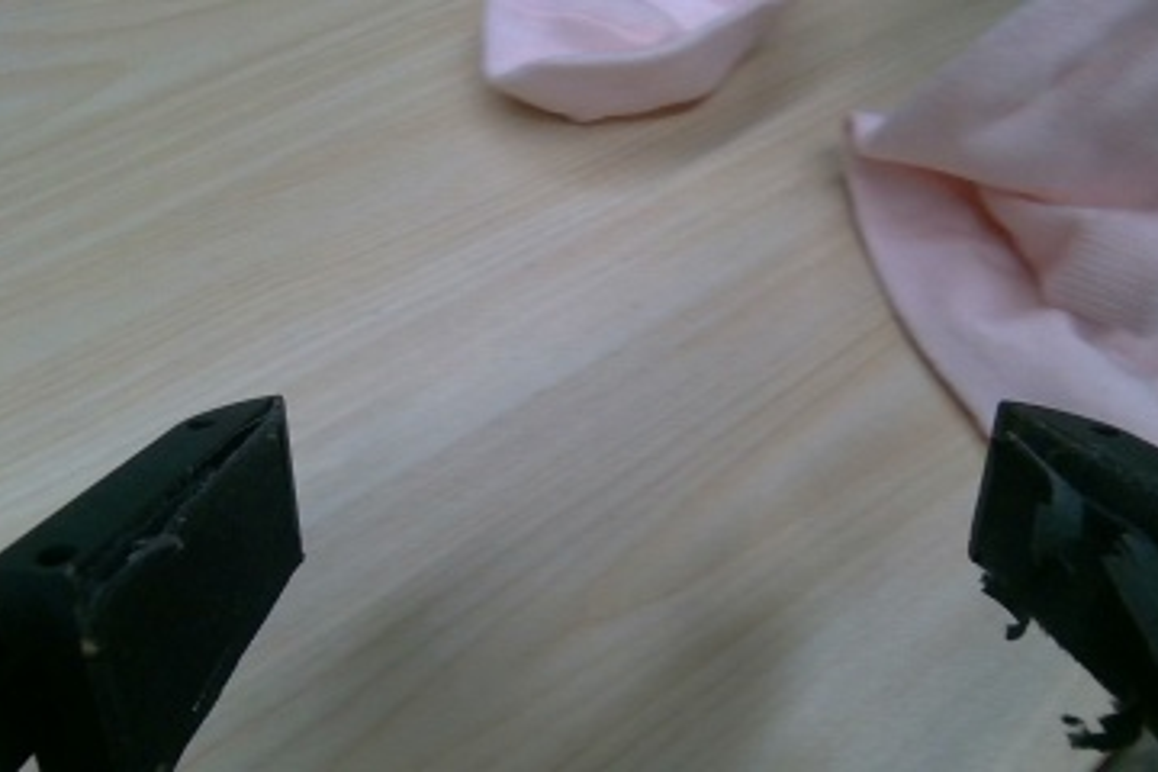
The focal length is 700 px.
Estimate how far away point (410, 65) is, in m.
0.18
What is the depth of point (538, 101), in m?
0.17
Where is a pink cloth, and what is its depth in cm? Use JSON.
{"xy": [596, 59], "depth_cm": 15.5}
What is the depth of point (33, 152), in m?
0.16
